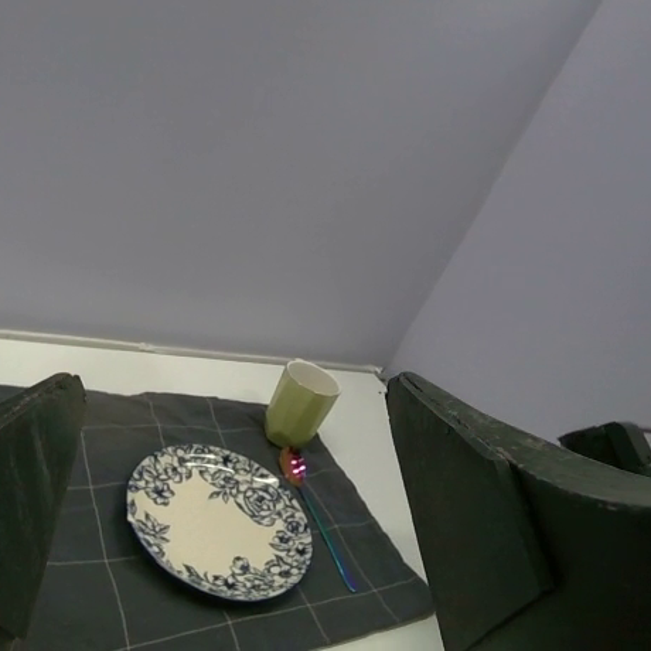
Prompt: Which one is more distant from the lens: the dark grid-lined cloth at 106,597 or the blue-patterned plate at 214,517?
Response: blue-patterned plate

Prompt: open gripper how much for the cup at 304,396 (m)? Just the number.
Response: 0.078

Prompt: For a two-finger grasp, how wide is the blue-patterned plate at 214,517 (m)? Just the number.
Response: 0.212

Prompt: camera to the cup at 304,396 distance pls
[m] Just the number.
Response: 0.742

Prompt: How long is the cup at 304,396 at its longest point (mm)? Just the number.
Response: 127

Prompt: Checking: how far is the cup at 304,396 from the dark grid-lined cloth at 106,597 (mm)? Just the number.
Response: 355

